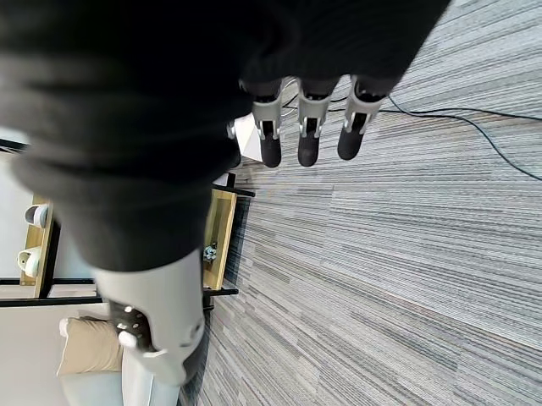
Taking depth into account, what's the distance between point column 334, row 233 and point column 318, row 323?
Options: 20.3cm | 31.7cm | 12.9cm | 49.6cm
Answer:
31.7cm
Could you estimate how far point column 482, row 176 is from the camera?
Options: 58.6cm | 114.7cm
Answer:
58.6cm
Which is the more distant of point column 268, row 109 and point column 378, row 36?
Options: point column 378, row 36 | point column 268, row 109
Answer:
point column 268, row 109
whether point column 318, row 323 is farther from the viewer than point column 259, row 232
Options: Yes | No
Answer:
No
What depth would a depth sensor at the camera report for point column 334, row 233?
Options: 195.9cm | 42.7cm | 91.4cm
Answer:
91.4cm
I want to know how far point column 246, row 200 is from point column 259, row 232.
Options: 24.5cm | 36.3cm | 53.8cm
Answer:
24.5cm
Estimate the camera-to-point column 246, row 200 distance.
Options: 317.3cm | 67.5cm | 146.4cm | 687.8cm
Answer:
146.4cm
